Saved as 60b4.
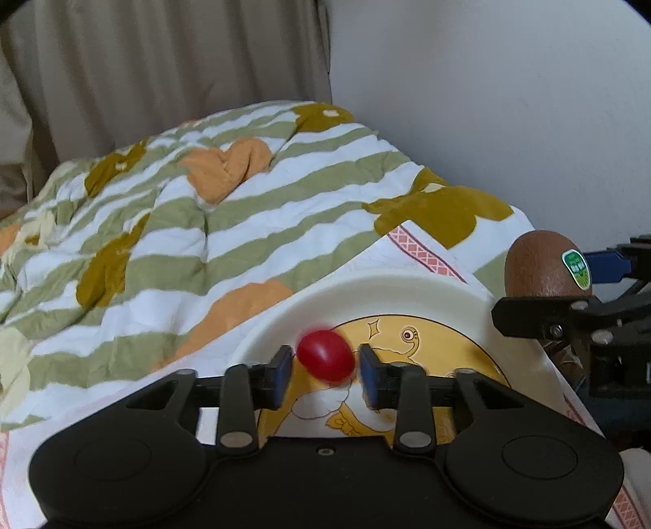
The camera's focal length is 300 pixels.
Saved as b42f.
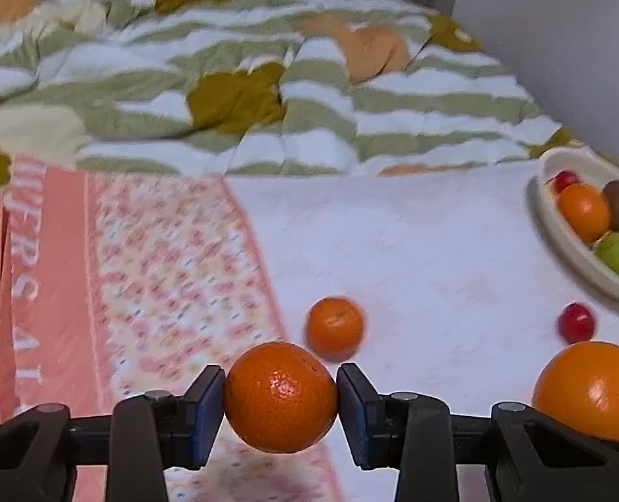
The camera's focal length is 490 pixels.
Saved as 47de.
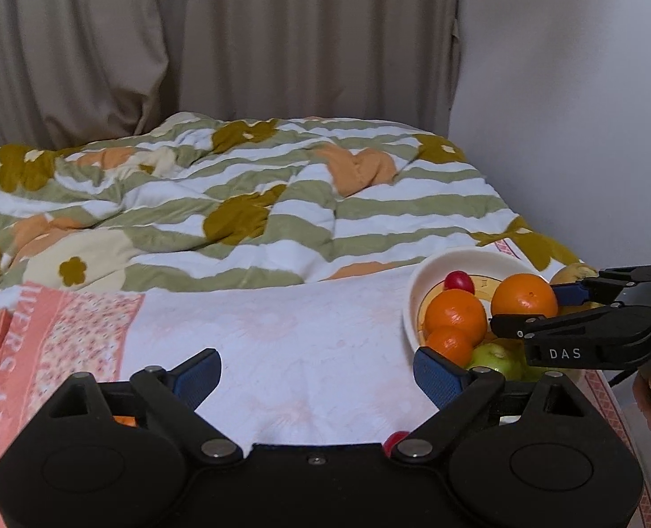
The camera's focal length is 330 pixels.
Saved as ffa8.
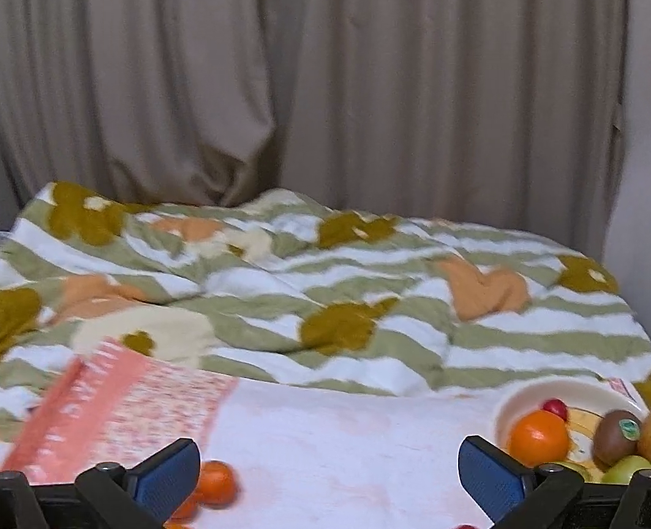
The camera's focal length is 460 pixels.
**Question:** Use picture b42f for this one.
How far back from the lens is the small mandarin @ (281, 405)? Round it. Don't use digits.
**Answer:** thirteen centimetres

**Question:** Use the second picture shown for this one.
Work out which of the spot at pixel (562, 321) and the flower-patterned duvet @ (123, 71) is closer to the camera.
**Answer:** the spot at pixel (562, 321)

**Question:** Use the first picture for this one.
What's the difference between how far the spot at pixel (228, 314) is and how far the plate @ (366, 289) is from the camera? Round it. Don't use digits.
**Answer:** nineteen centimetres

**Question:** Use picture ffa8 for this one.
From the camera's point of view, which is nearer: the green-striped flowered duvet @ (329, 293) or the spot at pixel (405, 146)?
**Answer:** the green-striped flowered duvet @ (329, 293)

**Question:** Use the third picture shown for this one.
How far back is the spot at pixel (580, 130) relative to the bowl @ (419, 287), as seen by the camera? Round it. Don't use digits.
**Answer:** thirty-two centimetres

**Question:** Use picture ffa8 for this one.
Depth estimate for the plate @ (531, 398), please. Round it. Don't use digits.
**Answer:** forty-one centimetres

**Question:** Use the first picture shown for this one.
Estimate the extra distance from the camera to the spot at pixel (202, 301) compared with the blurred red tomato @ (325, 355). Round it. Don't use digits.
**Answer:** twenty-nine centimetres

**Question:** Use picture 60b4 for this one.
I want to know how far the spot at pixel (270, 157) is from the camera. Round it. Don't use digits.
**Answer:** sixty-six centimetres

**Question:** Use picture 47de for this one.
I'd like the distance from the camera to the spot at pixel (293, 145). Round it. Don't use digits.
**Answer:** ninety-six centimetres

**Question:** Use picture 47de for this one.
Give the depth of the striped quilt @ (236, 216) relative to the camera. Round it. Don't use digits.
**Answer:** sixty-eight centimetres

